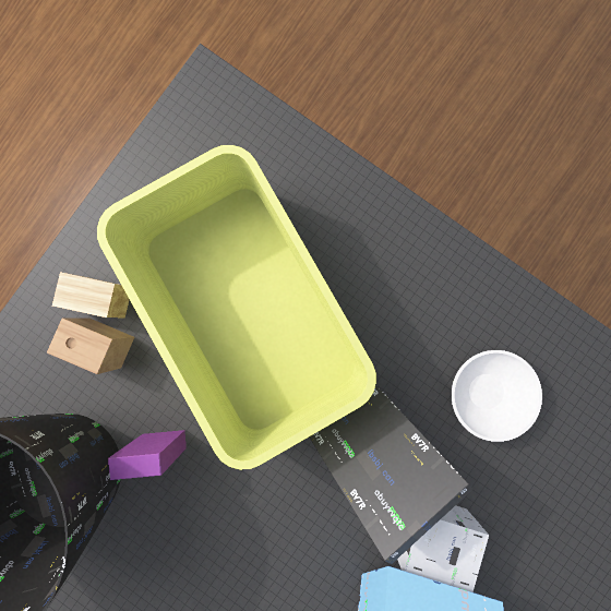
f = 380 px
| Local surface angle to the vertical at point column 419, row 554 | 90 deg |
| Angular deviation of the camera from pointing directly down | 2 deg |
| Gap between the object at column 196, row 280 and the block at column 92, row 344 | 5.8 cm |
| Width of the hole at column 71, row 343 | 1.2 cm |
